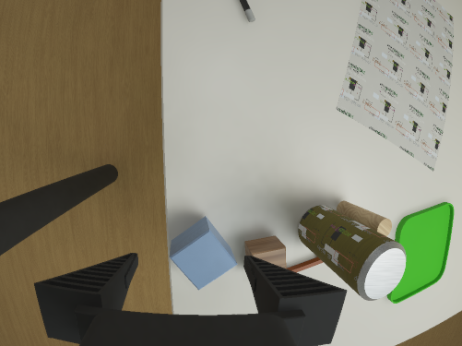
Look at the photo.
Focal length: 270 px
fingertips → the sheet of paper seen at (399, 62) (cm) = 36.9
fingertips → the cylinder seen at (365, 217) (cm) = 19.1
fingertips → point (365, 76) (cm) = 30.0
fingertips → the tray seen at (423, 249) (cm) = 39.7
fingertips → the block seen at (202, 254) (cm) = 7.7
